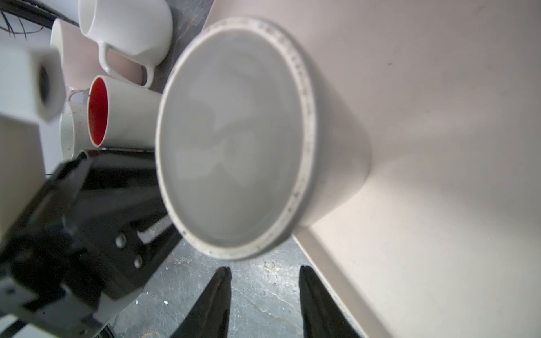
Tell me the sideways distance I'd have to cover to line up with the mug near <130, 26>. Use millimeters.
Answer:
Left by 165 mm.
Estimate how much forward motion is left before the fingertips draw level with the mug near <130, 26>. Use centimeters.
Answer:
22.9 cm.
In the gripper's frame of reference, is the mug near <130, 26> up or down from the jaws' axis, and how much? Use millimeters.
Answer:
Up by 130 mm.
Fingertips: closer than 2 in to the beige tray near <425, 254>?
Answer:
No.
